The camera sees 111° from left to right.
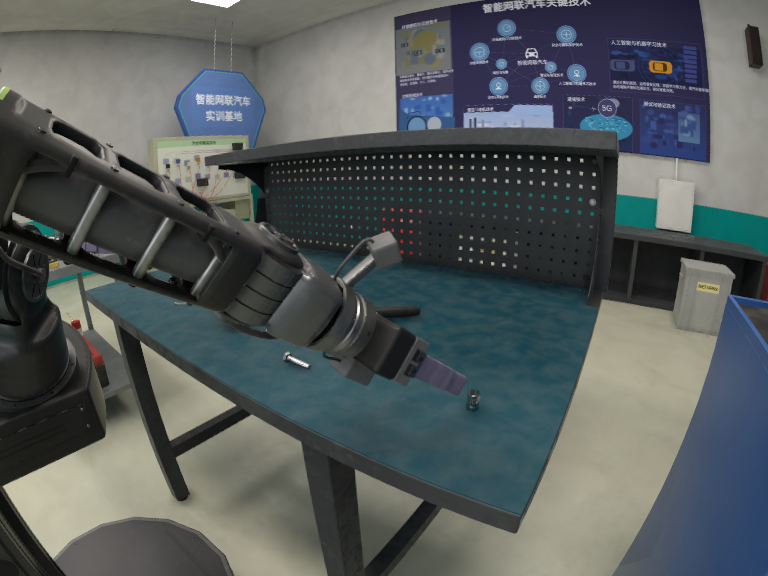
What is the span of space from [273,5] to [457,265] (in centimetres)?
523.6

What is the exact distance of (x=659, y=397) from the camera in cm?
177.3

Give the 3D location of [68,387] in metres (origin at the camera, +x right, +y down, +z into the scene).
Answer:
(-0.401, 0.126, 0.382)

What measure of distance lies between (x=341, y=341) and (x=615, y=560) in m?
1.287

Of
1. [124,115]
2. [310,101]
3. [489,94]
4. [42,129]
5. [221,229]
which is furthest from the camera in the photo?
[310,101]

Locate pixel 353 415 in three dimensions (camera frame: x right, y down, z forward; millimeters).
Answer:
(-43, 180, 540)

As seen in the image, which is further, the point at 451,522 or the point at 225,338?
the point at 451,522

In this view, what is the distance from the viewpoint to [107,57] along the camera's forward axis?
4.048 metres

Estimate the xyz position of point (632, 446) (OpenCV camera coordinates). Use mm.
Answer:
(1119, 714, 1448)

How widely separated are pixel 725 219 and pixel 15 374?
4.962 metres

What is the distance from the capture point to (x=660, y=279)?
3433 millimetres

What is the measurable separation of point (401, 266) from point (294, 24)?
584.1 cm

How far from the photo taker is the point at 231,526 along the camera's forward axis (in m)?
1.151

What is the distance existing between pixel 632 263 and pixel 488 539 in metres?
2.947

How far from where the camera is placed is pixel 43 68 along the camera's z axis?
3.309 m

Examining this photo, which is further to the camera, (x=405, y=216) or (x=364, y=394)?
(x=405, y=216)

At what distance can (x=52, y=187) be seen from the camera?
0.481ft

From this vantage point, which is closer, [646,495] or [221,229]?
[221,229]

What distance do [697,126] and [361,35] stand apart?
14.894 feet

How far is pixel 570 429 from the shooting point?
1.635 metres

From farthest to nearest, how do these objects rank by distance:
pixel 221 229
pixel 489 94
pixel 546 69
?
1. pixel 489 94
2. pixel 546 69
3. pixel 221 229

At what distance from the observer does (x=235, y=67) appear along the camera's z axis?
5934 millimetres

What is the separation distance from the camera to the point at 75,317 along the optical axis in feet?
10.099
